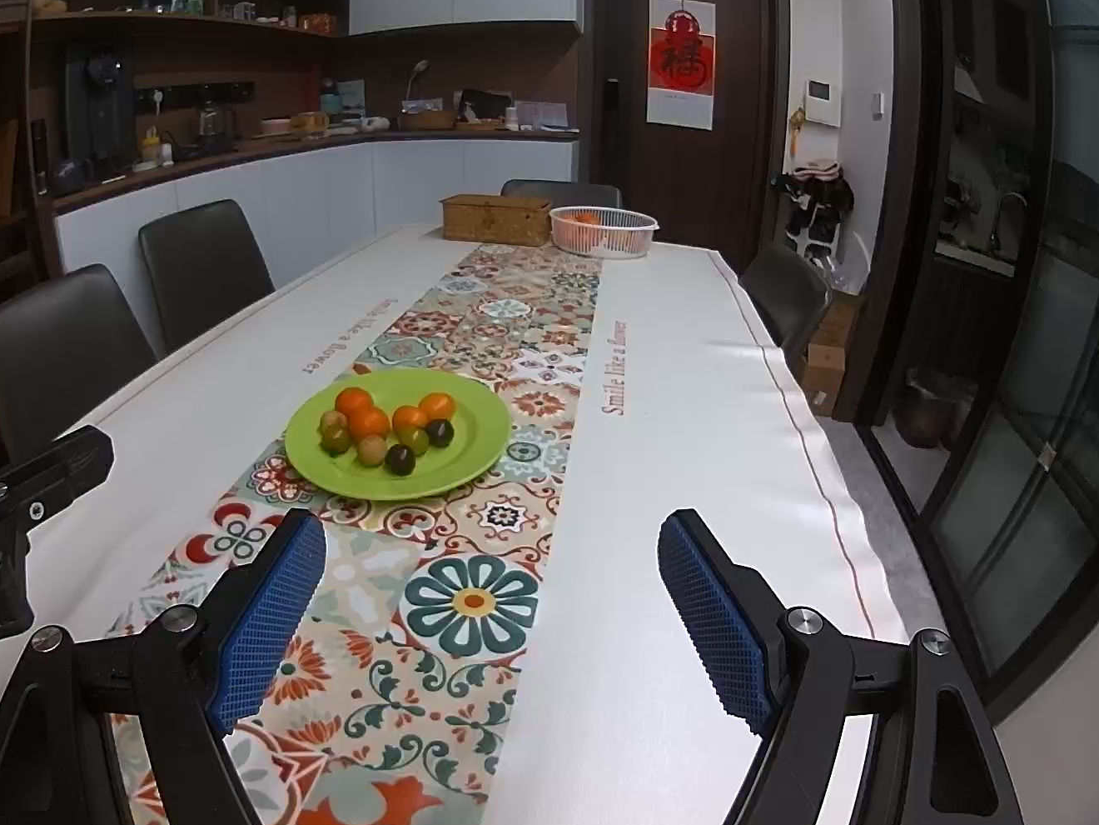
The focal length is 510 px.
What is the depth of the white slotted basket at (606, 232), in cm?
118.5
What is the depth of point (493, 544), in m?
0.382
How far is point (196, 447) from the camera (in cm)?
47.6
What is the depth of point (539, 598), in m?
0.336
